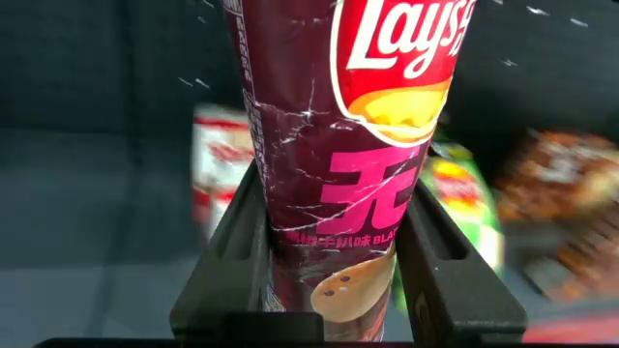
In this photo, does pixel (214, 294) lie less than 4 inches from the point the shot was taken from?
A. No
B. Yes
B.
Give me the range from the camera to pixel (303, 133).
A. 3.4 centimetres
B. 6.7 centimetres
B.
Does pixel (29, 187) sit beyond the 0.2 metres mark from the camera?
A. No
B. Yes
B.
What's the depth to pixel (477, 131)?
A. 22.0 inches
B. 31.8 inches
A.
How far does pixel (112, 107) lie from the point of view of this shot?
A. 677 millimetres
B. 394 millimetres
B.
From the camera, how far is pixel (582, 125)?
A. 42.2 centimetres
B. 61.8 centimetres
B.
